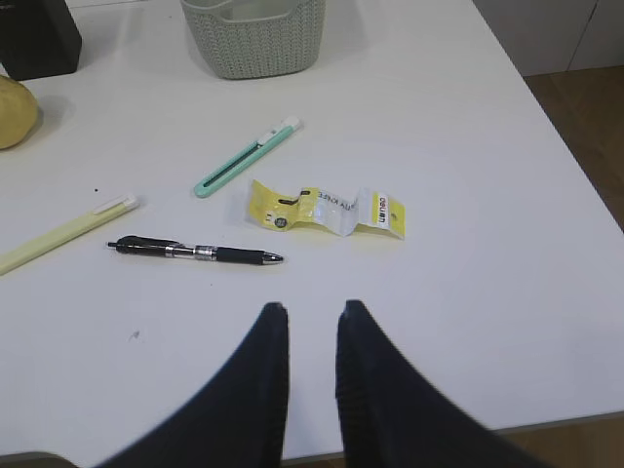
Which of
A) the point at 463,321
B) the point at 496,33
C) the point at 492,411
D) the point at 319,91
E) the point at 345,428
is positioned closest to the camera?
the point at 345,428

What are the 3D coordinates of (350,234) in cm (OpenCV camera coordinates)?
(3.1, 1.6, 40.0)

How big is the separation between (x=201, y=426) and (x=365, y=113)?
45.0cm

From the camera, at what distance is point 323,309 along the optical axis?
35.9cm

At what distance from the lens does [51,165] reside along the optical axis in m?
0.467

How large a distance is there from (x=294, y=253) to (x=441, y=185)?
146 mm

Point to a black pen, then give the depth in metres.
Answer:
(195, 252), 0.385 metres

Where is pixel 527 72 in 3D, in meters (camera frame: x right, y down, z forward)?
(0.719, -0.481, 1.620)

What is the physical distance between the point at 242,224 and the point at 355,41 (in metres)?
0.291

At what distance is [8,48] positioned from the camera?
20.58 inches

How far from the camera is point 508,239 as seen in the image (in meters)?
0.389

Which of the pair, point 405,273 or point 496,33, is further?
point 496,33

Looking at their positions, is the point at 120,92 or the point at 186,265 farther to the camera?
the point at 120,92

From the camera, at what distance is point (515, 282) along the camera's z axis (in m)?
0.366

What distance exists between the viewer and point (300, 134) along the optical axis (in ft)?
1.566

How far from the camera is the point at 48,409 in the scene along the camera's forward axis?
324 millimetres

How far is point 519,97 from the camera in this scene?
19.40 inches

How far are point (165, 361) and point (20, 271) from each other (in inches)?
6.06
